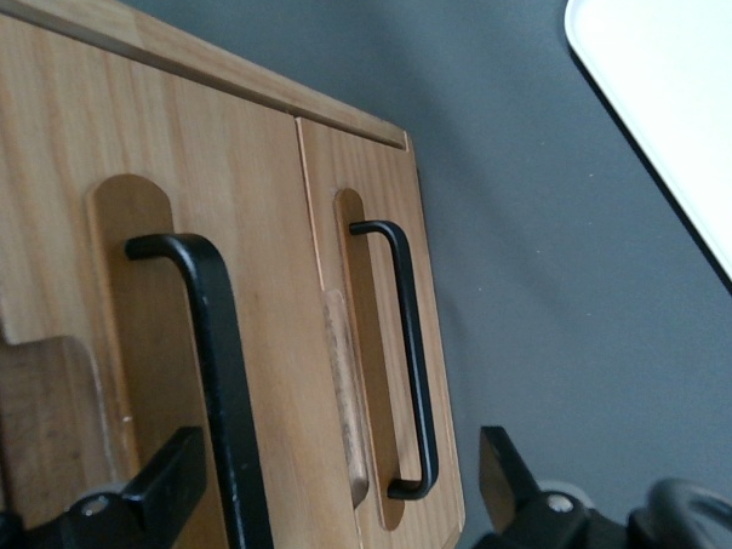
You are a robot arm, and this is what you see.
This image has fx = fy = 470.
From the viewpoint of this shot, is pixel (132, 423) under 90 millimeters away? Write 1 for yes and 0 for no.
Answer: 0
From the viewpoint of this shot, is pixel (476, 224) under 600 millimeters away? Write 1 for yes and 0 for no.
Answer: 1
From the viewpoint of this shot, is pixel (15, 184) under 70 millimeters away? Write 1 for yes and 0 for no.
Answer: 0
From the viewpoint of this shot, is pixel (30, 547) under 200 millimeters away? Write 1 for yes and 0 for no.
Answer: 1
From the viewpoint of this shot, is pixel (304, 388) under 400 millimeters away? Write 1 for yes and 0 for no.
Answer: 1
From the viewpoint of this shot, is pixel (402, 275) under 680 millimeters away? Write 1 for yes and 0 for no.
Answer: 1
